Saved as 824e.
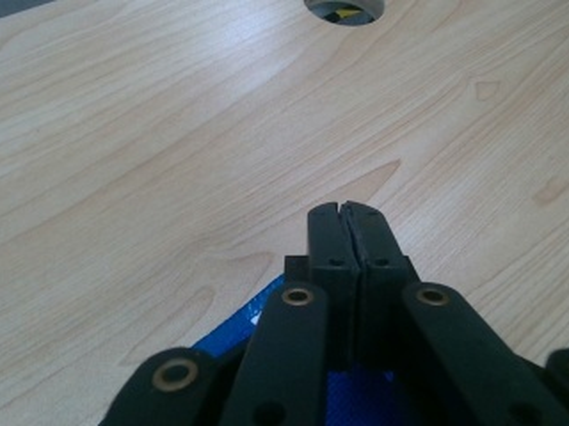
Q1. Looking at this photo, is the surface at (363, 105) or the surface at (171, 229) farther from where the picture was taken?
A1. the surface at (363, 105)

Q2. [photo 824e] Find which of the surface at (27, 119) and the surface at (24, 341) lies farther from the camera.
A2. the surface at (27, 119)

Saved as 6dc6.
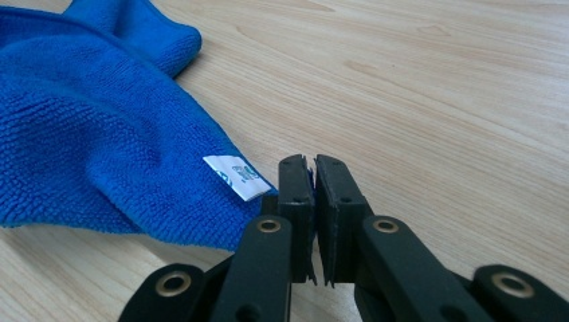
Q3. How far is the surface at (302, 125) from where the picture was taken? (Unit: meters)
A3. 0.162 m

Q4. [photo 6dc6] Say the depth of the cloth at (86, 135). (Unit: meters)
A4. 0.109 m

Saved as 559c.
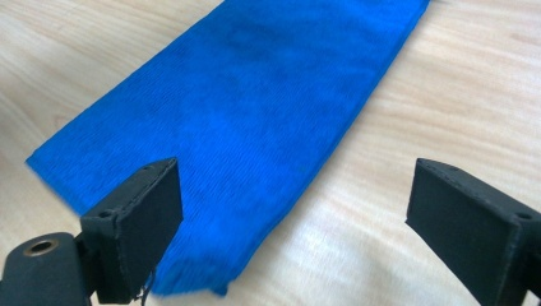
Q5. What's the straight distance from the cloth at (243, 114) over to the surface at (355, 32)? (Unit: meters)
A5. 0.114 m

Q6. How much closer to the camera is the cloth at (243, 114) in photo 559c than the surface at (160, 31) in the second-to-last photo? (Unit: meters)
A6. 0.036 m

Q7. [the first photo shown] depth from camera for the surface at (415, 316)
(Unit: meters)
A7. 0.067 m

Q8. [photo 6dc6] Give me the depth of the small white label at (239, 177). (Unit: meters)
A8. 0.097 m

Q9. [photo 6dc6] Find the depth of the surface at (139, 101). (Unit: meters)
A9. 0.149 m

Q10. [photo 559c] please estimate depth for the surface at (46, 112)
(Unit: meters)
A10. 0.208 m

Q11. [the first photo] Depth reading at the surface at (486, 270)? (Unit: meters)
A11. 0.147 m

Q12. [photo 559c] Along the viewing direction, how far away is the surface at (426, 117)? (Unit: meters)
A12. 0.166 m

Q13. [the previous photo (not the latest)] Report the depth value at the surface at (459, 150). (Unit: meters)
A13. 0.144 m

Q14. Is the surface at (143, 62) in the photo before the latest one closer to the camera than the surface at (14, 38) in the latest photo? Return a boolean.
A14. true

